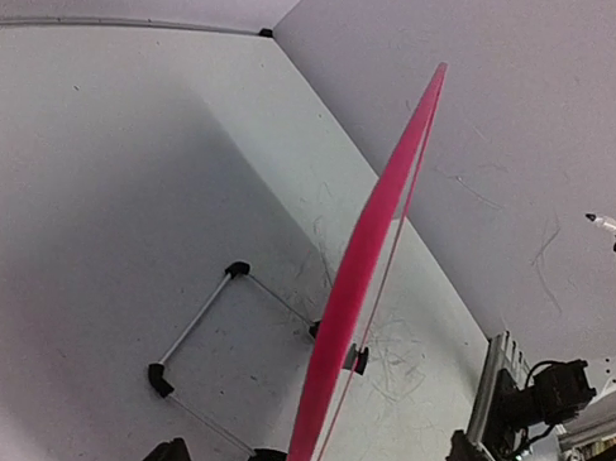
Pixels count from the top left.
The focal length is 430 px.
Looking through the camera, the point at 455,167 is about 71.3 cm away.
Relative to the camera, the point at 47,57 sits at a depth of 36.1 cm.
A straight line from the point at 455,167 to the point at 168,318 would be 56.4 cm long.
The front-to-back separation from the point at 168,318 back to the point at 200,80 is 20.4 cm.
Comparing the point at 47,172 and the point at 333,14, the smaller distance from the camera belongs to the point at 47,172.
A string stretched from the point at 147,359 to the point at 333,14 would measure 68.4 cm.
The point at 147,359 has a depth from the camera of 29.3 cm.
